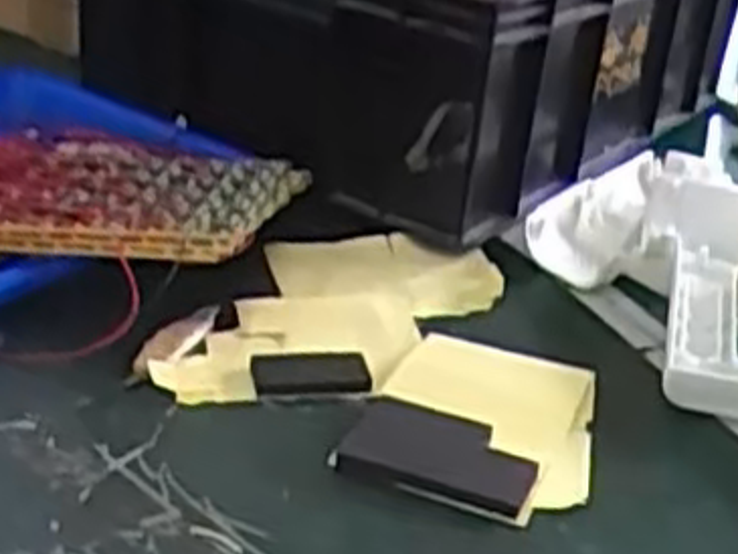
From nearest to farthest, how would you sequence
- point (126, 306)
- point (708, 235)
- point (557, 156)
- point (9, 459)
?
point (9, 459), point (126, 306), point (708, 235), point (557, 156)

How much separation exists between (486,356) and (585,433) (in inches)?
3.56

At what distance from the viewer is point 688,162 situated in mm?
898

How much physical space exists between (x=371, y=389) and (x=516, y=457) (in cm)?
9.5

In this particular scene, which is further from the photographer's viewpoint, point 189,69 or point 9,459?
point 189,69

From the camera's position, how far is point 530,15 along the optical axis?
2.790ft

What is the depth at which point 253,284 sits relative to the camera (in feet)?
2.629

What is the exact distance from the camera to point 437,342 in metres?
0.760

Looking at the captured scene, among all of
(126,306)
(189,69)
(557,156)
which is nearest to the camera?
(126,306)

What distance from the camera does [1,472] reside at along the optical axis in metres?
0.625

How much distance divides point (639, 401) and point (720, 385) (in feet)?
0.169

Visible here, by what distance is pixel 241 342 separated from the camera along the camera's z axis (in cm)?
74.9

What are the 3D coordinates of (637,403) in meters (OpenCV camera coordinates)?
(0.150, 0.070, 0.732)

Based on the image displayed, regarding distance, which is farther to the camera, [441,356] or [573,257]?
[573,257]

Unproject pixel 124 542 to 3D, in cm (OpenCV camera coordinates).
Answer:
(-10.5, 11.5, 58.4)

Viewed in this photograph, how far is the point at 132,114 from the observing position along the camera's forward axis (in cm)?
100.7

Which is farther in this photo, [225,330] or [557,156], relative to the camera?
[557,156]

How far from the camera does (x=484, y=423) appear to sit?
0.685 meters

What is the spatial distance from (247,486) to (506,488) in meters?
0.122

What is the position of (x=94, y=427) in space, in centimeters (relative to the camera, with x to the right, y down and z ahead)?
(-13.4, 7.3, 66.1)

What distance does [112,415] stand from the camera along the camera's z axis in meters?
0.669

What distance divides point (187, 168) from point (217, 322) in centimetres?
14.9

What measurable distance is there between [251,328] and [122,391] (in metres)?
0.097
